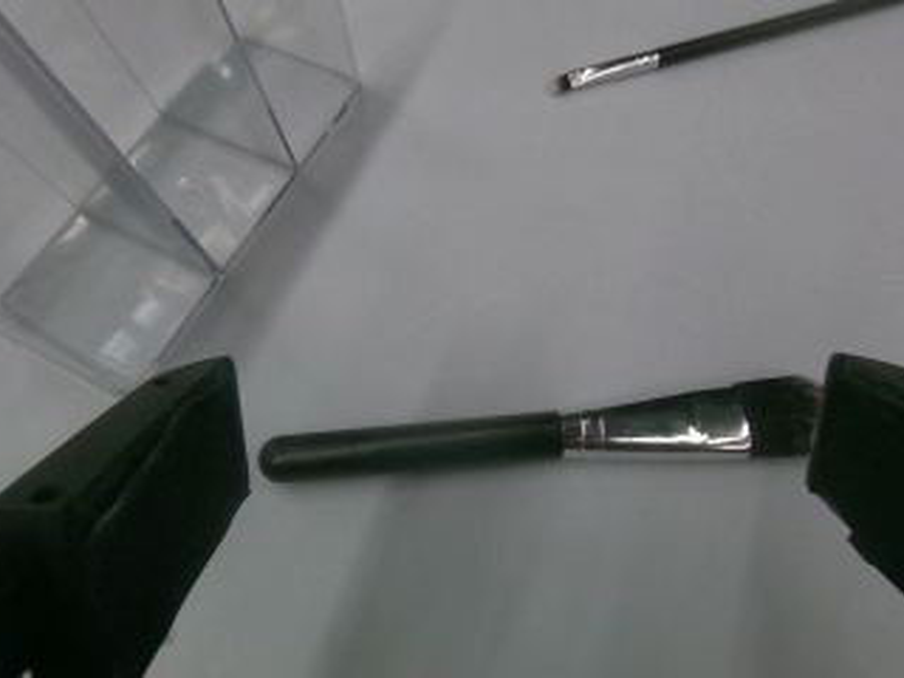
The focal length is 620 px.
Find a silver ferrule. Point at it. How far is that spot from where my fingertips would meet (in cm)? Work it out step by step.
Where the fingertips would meet: at (516, 379), depth ≈ 11.4 cm
Silver ferrule: at (690, 425), depth ≈ 15.0 cm
Forward = object depth − fingertip depth = 15.0 − 11.4 = 3.6 cm
Right of the fingertips ≈ 4.6 cm
Down from the fingertips ≈ 1.4 cm
Distance = √(forward² + right² + down²) = √(3.6² + 4.6² + 1.4²) = 6.0 cm
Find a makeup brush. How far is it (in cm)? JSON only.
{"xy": [747, 419], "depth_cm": 14.9}
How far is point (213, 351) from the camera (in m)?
0.17
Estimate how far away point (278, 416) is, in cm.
16.4
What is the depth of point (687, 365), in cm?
16.4
